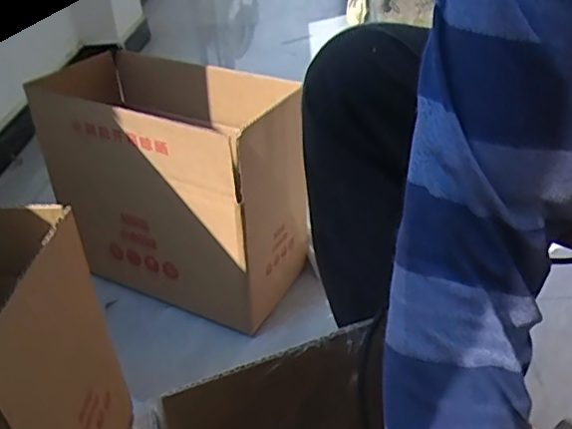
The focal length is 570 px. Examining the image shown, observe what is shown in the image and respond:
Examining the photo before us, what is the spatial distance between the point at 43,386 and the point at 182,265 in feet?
0.92

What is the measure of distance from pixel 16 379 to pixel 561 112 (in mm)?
529

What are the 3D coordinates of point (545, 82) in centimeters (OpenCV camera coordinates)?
(12.1, -6.1, 26.5)

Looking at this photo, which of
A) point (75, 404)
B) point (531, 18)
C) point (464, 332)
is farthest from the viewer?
point (75, 404)

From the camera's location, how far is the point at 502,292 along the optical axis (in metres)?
0.31

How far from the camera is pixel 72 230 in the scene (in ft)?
1.83

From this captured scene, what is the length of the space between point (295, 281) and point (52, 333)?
0.43 meters

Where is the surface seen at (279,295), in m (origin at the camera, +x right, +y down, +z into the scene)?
(-0.010, 0.128, 0.897)

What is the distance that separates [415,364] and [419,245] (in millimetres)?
66

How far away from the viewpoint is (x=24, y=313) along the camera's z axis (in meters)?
0.52

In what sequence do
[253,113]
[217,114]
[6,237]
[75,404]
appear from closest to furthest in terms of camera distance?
[6,237] → [75,404] → [217,114] → [253,113]

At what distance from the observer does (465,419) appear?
304mm

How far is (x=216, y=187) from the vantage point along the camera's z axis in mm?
748

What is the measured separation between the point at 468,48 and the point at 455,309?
13.5 centimetres

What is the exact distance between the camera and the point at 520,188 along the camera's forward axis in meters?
0.29

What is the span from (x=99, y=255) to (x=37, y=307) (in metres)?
0.34

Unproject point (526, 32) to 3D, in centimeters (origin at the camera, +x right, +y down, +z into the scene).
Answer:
(11.0, -8.3, 26.0)

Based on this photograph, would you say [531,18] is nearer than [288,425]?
Yes

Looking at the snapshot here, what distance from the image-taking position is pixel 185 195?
0.79m

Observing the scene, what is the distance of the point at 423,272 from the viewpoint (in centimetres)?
31.2

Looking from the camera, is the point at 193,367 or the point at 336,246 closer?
the point at 336,246

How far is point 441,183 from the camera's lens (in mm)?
301
